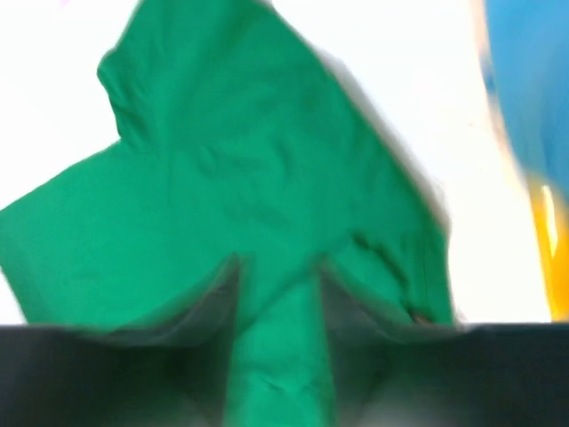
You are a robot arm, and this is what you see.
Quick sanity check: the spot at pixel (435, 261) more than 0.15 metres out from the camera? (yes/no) yes
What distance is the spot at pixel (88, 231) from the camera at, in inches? 15.7 inches
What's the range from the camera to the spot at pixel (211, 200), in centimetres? 30.1 centimetres
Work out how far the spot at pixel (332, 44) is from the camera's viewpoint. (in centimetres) 23.0 centimetres
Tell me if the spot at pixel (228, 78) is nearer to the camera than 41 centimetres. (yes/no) yes
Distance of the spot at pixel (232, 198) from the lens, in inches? 11.4 inches
